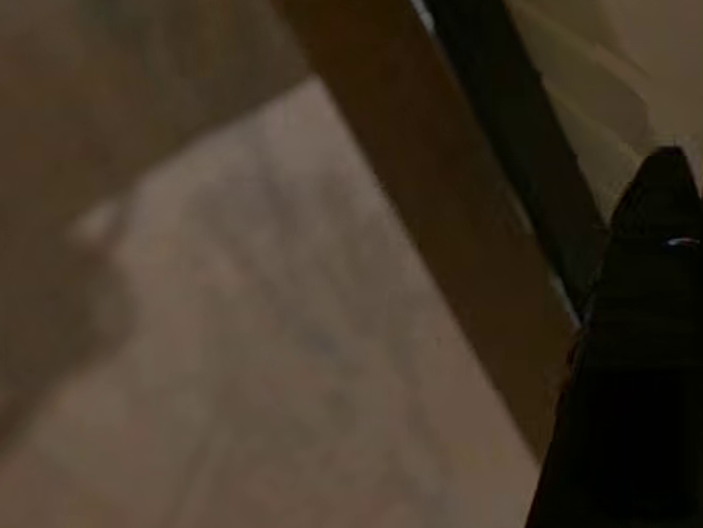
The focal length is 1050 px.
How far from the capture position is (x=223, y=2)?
48.4 cm

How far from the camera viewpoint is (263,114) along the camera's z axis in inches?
19.80

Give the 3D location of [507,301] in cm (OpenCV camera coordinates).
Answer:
(8.3, 1.9, 55.0)

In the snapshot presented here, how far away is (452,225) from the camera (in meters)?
0.53

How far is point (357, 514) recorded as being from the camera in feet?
1.93

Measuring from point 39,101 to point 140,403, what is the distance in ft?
0.50

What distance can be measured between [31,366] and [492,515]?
255 mm

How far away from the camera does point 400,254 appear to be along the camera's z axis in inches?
21.07

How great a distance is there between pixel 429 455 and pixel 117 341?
172 mm

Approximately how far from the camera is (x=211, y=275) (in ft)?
1.74

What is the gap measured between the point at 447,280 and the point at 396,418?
8.3 centimetres

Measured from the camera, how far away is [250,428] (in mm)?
561

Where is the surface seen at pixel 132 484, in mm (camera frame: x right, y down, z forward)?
(-105, 110, 561)

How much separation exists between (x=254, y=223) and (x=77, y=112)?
9.1 centimetres

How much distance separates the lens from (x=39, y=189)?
19.95 inches

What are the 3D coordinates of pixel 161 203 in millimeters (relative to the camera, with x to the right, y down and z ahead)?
(-84, -28, 514)

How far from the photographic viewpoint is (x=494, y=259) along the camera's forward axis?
54.1cm

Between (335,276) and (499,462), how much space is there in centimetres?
14.7
